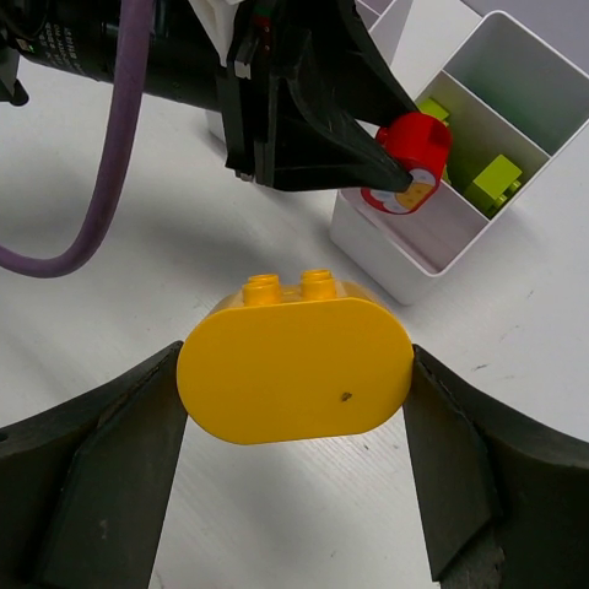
Prompt: What would you say the width of the yellow lego @ (306,361) is? Round it. Say it as you would aloud.
Response: Four centimetres

Prompt: Range to the white bin @ (518,101)? Round it. Say it as you would aloud.
Response: Thirty-four centimetres

Prompt: How long does the yellow lego @ (306,361) measure from end to end? Round it. Say it as you would aloud.
Response: Six centimetres

Prompt: how far between the white bin @ (518,101) and the yellow lego @ (306,361)
Round it. Say it as you would aloud.
Response: Thirty-one centimetres

Prompt: which is nearer, the red lego @ (417,140) or the yellow lego @ (306,361)
Response: The yellow lego

